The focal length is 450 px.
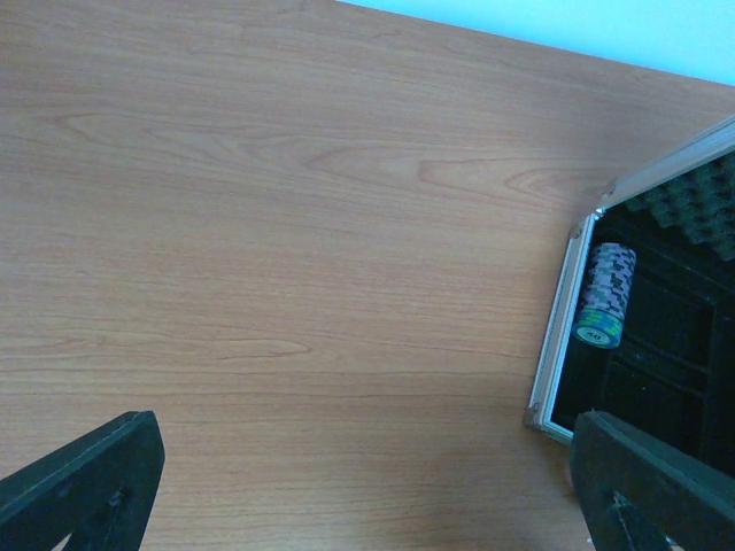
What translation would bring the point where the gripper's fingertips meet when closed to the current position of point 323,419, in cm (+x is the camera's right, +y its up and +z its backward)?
(-3.0, -7.1, -23.9)

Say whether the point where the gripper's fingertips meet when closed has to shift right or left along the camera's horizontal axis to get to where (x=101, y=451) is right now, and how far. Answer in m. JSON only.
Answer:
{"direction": "left", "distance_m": 0.044}

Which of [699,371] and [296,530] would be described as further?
[699,371]

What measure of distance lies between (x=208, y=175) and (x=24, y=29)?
0.679 feet

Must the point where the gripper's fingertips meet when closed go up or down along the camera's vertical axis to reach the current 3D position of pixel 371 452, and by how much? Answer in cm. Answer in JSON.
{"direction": "down", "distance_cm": 9.6}

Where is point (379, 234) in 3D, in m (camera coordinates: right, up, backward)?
(0.014, 0.038, -0.397)

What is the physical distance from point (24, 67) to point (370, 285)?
1.129 feet

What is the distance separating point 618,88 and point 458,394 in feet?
1.41

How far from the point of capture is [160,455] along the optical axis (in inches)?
3.82

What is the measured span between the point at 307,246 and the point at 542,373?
224mm

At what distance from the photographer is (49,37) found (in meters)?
0.39

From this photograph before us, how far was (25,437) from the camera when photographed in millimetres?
289

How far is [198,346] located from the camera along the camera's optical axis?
331 mm

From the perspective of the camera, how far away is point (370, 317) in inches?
14.53

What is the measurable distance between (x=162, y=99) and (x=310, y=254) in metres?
0.19

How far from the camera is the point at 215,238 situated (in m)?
0.36

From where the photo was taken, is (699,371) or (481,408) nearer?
(481,408)

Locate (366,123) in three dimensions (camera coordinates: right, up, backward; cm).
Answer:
(0.4, 14.9, -43.4)

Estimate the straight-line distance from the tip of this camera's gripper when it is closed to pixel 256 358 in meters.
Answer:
0.26

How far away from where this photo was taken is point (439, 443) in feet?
1.14

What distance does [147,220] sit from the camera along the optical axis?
13.94 inches

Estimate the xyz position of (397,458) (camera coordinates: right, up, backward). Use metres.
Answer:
(0.026, -0.136, -0.337)

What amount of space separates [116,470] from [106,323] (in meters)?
0.28

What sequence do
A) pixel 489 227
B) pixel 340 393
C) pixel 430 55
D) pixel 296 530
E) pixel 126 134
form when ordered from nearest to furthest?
1. pixel 296 530
2. pixel 340 393
3. pixel 126 134
4. pixel 489 227
5. pixel 430 55

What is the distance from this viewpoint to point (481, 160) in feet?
1.48

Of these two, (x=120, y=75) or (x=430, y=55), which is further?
(x=430, y=55)

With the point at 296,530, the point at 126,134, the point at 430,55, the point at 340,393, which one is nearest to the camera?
the point at 296,530
